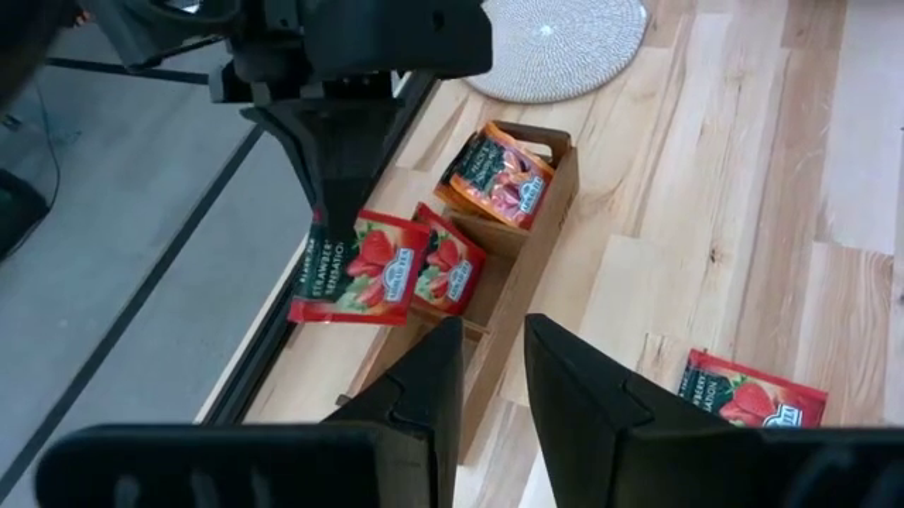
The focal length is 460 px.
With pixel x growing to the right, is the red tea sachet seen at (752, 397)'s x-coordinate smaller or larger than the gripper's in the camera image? larger
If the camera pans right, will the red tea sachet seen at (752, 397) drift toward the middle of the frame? yes
